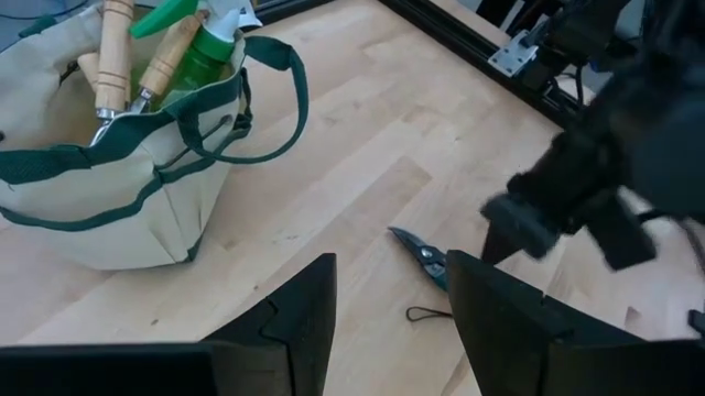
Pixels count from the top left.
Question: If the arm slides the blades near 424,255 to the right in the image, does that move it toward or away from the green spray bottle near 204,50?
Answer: away from

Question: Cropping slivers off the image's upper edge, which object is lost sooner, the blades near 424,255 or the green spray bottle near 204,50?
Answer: the green spray bottle

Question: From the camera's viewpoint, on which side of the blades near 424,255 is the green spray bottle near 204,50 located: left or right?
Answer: left

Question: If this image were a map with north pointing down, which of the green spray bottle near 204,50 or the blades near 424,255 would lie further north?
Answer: the blades

